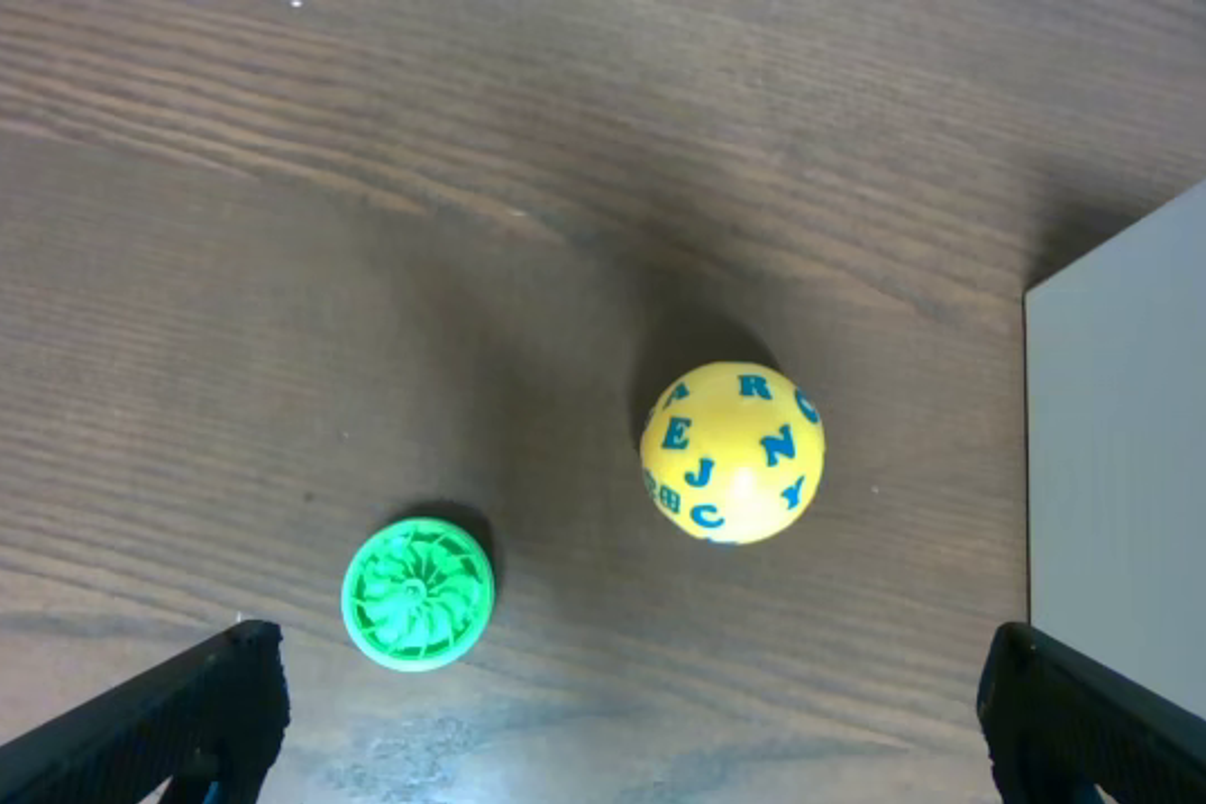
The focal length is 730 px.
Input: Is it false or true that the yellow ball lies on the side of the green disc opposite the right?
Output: false
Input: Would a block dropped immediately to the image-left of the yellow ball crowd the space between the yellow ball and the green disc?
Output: yes
